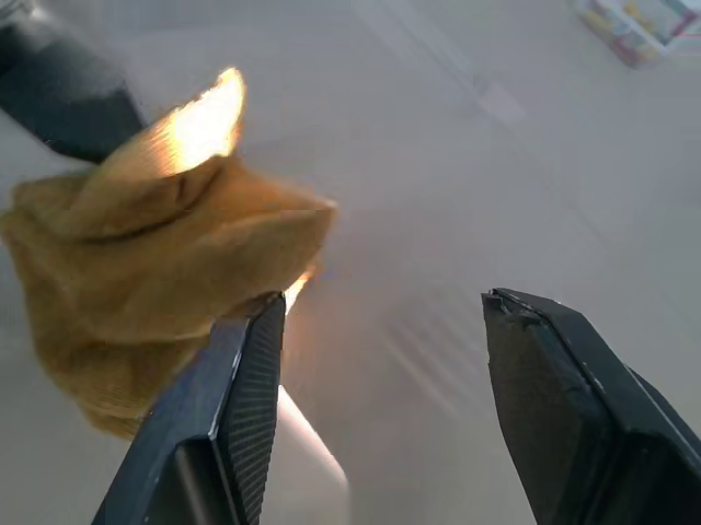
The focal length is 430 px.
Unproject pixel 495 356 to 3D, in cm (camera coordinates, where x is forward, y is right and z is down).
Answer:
(9.3, 3.3, 2.0)

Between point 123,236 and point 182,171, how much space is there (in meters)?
0.024

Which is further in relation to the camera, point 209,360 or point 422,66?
point 422,66

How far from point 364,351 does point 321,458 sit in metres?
0.043

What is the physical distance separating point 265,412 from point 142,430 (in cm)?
2.4

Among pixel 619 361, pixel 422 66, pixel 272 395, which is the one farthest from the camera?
pixel 422 66

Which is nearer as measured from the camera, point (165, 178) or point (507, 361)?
point (507, 361)

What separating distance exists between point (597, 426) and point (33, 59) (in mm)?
170

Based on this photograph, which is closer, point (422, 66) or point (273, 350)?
point (273, 350)

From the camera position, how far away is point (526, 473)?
74 millimetres

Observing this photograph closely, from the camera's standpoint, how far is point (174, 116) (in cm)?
11.1

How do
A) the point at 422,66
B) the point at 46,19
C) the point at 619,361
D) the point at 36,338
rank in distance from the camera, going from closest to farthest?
the point at 619,361 → the point at 36,338 → the point at 46,19 → the point at 422,66

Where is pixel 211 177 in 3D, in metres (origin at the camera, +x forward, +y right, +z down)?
(0.128, -0.039, -0.025)

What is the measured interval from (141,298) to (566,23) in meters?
0.432

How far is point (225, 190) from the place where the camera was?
127 millimetres

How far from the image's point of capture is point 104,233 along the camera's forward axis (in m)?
0.115

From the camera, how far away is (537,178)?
25.8cm

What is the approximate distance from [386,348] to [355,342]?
1.3 centimetres

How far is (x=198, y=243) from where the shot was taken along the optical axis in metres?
0.113

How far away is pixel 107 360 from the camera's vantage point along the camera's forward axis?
0.348 ft

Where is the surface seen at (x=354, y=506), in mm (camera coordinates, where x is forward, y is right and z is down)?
(135, 3, 77)

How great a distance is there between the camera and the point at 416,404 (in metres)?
0.160

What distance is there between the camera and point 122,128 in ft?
0.405
